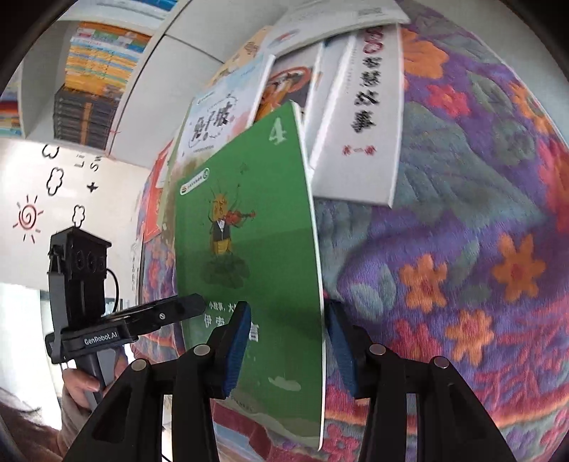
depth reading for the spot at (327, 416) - 0.11 meters
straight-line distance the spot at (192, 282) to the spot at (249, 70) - 0.23 meters
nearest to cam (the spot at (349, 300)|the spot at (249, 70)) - the spot at (349, 300)
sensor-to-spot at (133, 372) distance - 0.06 meters
